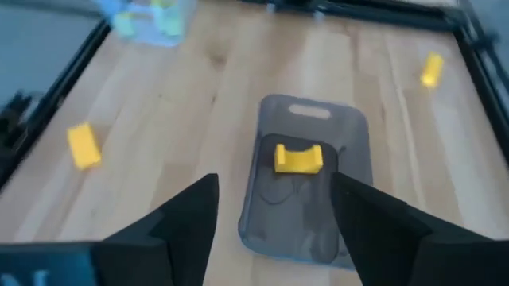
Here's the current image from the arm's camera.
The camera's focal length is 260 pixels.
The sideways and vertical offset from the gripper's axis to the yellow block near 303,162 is 5.7 centimetres right and 9.9 centimetres down.
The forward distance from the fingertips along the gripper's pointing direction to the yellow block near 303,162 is 23.6 centimetres.
